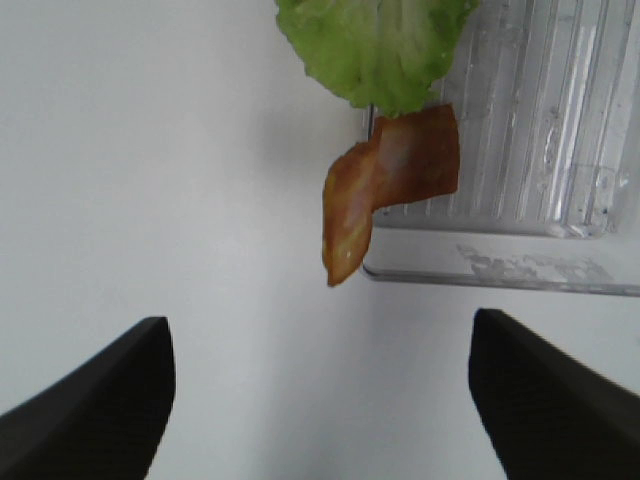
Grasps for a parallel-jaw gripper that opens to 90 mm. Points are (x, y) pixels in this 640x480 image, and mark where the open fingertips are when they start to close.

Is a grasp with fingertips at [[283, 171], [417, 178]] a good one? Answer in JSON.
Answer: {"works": true}

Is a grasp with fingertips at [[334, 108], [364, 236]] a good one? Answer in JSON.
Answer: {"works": false, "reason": "finger_hits_object"}

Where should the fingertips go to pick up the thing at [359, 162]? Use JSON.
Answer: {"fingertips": [[294, 197], [403, 202]]}

